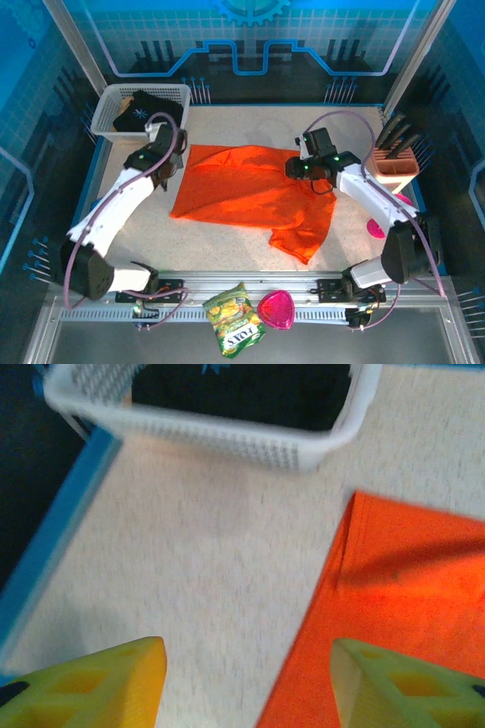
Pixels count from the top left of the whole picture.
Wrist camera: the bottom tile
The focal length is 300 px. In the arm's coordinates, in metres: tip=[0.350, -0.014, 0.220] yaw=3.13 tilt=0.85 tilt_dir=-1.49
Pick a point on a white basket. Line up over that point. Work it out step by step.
White basket: at (227, 436)
Going straight down, the gripper lands at: (270, 658)
Offset right in the picture ~ -0.033 m
Offset up in the picture ~ 0.198 m
Picture right, in the arm's axes = (cos(yaw), sin(yaw)) = (cos(3.13), sin(3.13)) = (-1.000, 0.012)
Picture up, in the arm's axes = (-sin(yaw), cos(yaw)) = (-0.012, -1.000)
Move = offset right * picture right + offset up * picture up = -0.033 * (-1.000, 0.012) + 0.198 * (-0.012, -1.000) = (0.031, -0.198) m
New position = tip + move = (0.350, -0.014) + (0.031, -0.198) = (0.381, -0.212) m
Length of the move = sqrt(0.031**2 + (-0.198)**2) = 0.200 m
Lined up before the move (within 0.02 m)? 0.200 >= 0.02, so no
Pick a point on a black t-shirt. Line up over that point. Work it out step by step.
Black t-shirt: at (242, 387)
Going straight down, the gripper lands at: (270, 658)
Offset right in the picture ~ -0.023 m
Offset up in the picture ~ 0.295 m
Picture right, in the arm's axes = (cos(yaw), sin(yaw)) = (cos(3.13), sin(3.13)) = (-1.000, 0.012)
Picture up, in the arm's axes = (-sin(yaw), cos(yaw)) = (-0.012, -1.000)
Move = offset right * picture right + offset up * picture up = -0.023 * (-1.000, 0.012) + 0.295 * (-0.012, -1.000) = (0.019, -0.295) m
New position = tip + move = (0.350, -0.014) + (0.019, -0.295) = (0.369, -0.309) m
Length of the move = sqrt(0.019**2 + (-0.295)**2) = 0.296 m
Lined up before the move (within 0.02 m)? 0.296 >= 0.02, so no
